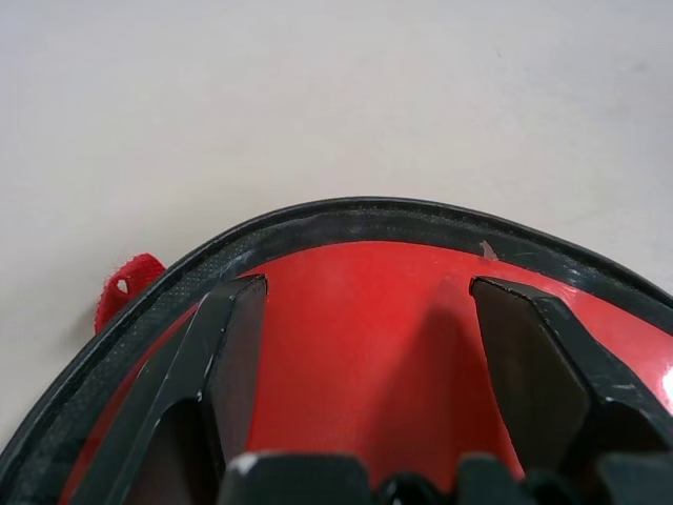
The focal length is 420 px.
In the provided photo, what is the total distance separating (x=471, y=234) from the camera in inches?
5.13

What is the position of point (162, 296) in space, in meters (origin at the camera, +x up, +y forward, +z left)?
(-0.011, 0.104, 0.044)

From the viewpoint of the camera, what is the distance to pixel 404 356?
104mm

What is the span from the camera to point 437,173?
16.7cm

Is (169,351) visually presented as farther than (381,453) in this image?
No

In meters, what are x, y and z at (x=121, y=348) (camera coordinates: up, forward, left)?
(-0.022, 0.095, 0.050)

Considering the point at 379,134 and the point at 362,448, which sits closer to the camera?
the point at 362,448

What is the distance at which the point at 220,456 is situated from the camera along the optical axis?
0.212 feet

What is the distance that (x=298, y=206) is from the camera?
0.124 metres

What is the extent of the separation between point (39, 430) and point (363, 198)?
0.099 m

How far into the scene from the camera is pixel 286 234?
0.399ft

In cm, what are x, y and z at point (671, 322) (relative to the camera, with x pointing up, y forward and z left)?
(-2.0, 12.0, -9.8)

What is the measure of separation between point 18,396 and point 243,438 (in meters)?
0.059

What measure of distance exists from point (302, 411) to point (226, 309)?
3.3 centimetres

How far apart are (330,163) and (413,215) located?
0.050m

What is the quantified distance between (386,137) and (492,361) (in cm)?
11.7

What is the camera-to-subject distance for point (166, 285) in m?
0.106

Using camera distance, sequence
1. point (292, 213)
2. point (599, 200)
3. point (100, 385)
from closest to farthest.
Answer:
point (100, 385)
point (292, 213)
point (599, 200)

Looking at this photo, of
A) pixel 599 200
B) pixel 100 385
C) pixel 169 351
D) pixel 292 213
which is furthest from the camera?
pixel 599 200

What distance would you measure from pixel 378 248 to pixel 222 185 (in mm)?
65

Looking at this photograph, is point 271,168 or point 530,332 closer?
point 530,332

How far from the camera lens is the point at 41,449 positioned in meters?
0.080

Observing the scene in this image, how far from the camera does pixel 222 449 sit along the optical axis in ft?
0.212
